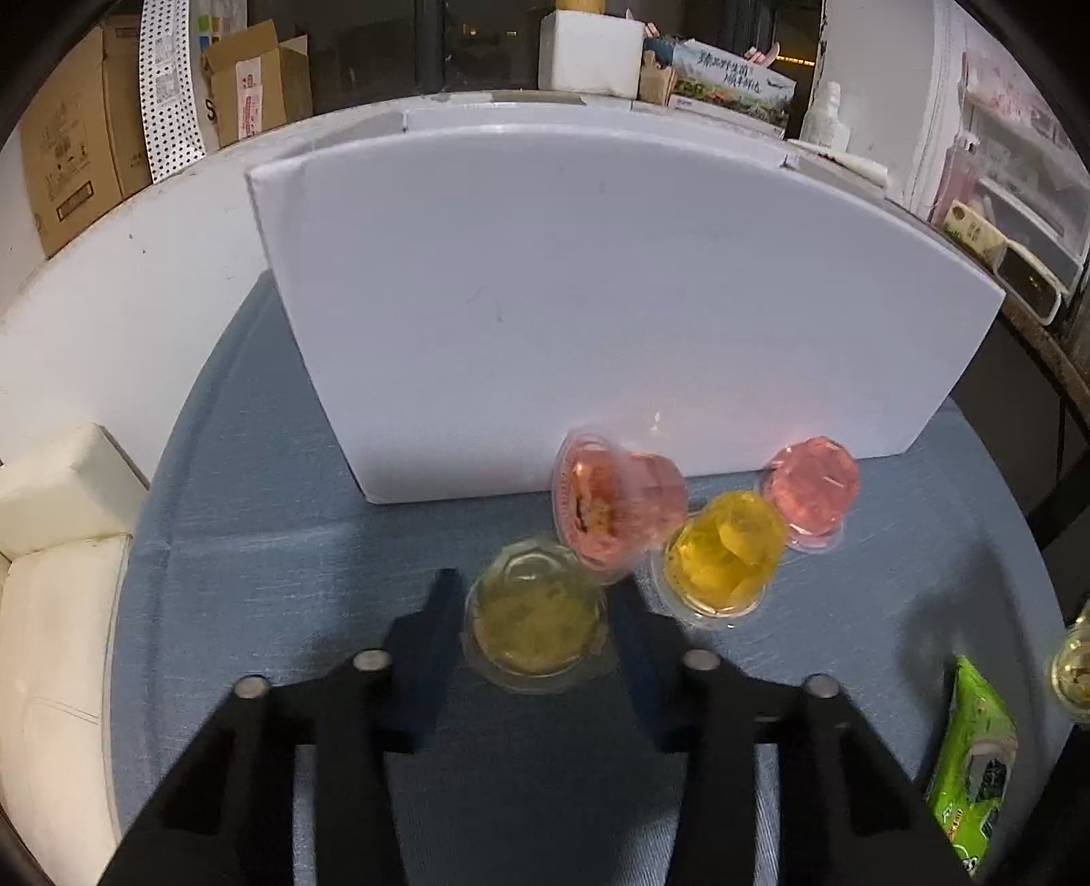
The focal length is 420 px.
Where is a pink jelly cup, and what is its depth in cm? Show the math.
Location: (614, 505)
Endpoints: (552, 489), (675, 529)
Size in pixels = sqrt((675 - 552)^2 + (529 - 489)^2) = 129 px
Physical size: about 3.9 cm
Distance = focal length * physical size / size in pixels = 420 * 3.9 / 129 = 12.7 cm
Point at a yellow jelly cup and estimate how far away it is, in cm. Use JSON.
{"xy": [726, 553], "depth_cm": 11.4}
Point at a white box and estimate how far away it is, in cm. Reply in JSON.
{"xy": [580, 307], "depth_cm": 9.2}
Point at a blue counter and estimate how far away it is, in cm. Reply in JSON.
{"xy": [273, 546], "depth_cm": 13.4}
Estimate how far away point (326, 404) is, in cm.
10.5
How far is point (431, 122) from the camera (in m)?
0.184
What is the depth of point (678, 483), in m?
0.123
